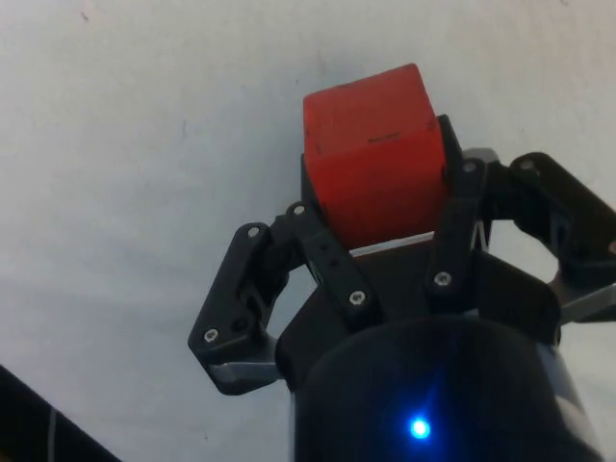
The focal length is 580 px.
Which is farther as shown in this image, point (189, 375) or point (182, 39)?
point (189, 375)

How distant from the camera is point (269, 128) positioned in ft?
1.230

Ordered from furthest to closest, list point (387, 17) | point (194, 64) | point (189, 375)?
point (189, 375)
point (194, 64)
point (387, 17)

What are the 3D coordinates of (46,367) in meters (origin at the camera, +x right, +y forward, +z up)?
(-0.251, 0.563, -0.120)

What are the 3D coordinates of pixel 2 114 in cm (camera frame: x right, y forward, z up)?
(-19.8, 38.0, 8.2)

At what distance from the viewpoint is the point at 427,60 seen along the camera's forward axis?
1.116 feet

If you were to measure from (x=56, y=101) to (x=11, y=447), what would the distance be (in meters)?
0.540

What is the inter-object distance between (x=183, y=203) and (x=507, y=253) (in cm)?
24.1

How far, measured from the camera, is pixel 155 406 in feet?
1.969

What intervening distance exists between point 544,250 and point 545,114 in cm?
11.6

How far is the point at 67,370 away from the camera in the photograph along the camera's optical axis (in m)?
0.565

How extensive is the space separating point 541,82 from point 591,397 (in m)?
0.335

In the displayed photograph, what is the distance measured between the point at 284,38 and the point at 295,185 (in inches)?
4.04

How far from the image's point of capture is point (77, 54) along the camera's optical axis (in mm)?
350

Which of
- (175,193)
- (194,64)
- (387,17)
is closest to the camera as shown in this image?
(387,17)

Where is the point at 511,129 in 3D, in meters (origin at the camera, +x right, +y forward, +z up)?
(0.126, 0.367, 0.070)

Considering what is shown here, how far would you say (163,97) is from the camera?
14.38 inches

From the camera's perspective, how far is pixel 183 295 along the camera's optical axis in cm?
48.5

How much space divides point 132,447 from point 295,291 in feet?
1.050

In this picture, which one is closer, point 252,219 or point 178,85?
point 178,85

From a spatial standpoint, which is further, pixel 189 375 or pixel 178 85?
pixel 189 375

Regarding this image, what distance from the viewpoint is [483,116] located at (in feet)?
1.189

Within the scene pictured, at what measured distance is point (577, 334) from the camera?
0.490m
